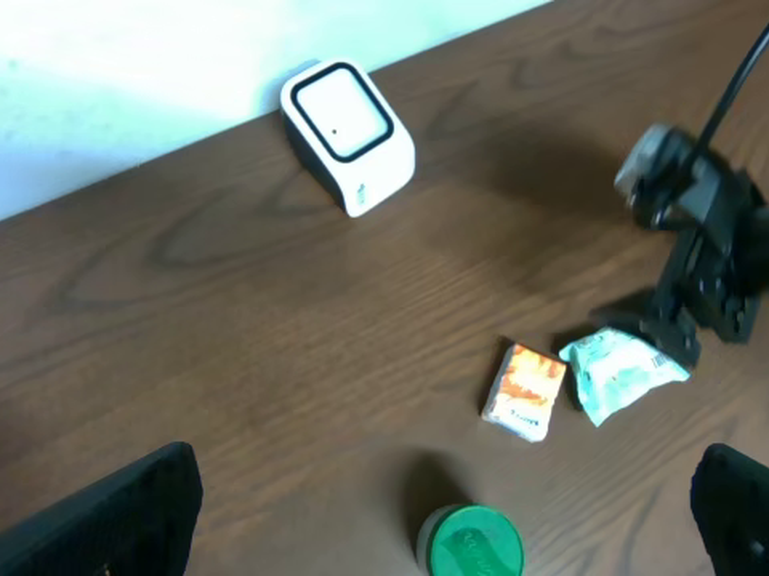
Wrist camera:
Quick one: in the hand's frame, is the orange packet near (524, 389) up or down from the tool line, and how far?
0.210 m down
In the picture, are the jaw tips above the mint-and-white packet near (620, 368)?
no
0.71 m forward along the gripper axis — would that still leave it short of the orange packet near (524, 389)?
no
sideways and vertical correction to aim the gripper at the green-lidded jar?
0.021 m to the right, then 0.243 m down
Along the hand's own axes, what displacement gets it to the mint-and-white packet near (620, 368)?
0.167 m to the right, then 0.210 m down, then 0.335 m forward
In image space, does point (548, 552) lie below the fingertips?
yes
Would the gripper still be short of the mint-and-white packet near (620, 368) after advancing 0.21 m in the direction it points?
yes
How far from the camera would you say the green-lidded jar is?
0.357 m
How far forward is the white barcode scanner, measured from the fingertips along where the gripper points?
0.423 m
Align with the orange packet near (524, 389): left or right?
right
